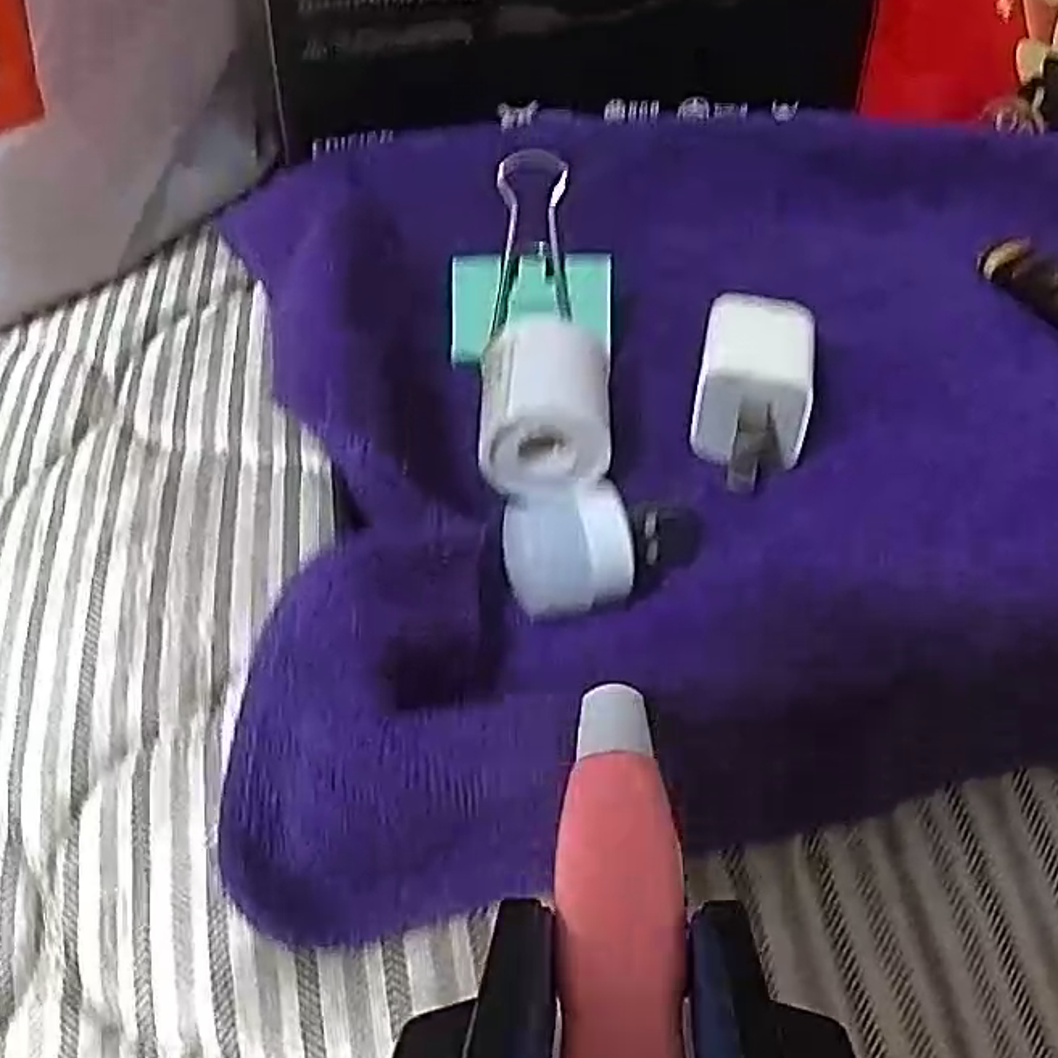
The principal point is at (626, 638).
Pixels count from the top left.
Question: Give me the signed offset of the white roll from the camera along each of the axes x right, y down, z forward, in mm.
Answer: (-15, -57, 201)

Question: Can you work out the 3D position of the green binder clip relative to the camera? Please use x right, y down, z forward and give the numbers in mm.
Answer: (-21, -100, 239)

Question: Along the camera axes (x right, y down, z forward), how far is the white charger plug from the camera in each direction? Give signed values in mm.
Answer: (31, -65, 210)

